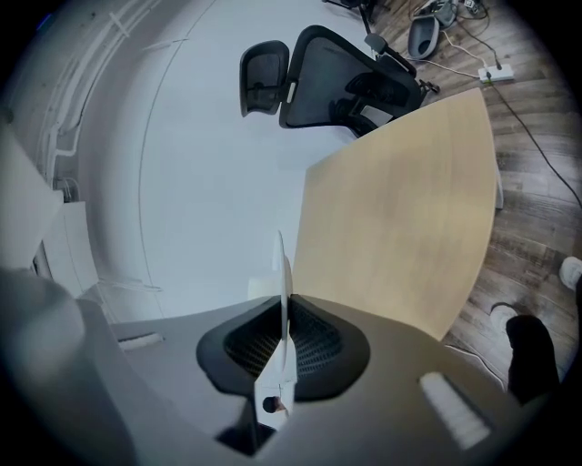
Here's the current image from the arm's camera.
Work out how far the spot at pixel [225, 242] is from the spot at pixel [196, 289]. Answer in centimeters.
The distance of the spot at pixel [225, 242] from the spot at pixel [196, 289] is about 56.9cm.
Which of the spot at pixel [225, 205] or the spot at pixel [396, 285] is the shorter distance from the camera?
Between the spot at pixel [396, 285] and the spot at pixel [225, 205], the nearer to the camera turns out to be the spot at pixel [396, 285].
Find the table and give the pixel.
[400, 209]
